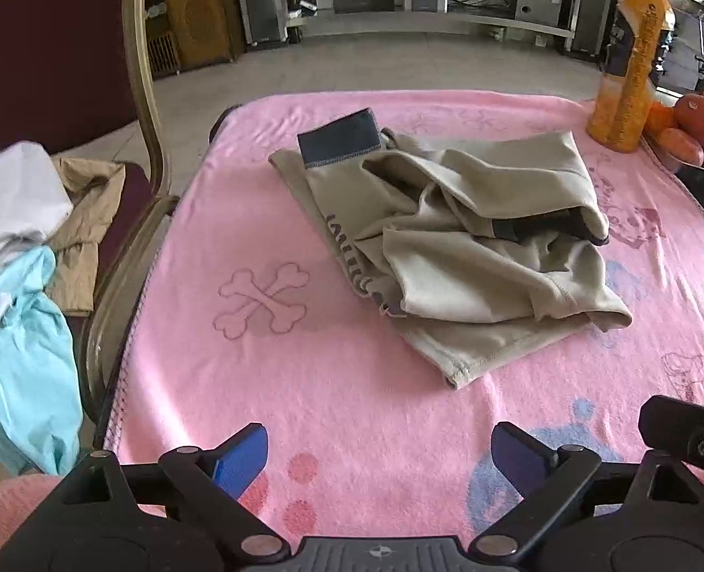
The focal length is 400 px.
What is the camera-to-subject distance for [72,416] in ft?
0.867

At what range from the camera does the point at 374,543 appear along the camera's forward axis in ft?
0.186

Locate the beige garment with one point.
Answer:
(450, 253)

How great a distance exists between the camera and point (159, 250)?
0.398 metres

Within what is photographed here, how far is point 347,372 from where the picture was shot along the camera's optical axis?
0.291 metres

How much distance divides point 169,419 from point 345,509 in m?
0.150

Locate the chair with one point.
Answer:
(151, 114)

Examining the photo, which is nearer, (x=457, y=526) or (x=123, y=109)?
(x=457, y=526)

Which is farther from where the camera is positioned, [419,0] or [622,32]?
[419,0]

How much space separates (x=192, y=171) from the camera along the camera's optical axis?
1.229 meters

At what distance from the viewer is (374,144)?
0.413 meters

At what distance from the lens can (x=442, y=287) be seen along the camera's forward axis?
28.6cm

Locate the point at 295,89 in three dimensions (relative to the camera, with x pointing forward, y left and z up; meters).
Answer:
(1.575, 0.252, 0.848)

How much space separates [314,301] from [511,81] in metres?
1.739

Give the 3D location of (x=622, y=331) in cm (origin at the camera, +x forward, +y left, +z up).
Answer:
(29.4, -23.5, -3.4)

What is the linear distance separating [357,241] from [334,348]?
0.324 feet

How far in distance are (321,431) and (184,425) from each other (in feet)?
0.349

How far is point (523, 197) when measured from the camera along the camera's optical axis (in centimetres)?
29.7

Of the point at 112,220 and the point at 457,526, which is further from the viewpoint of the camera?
the point at 112,220
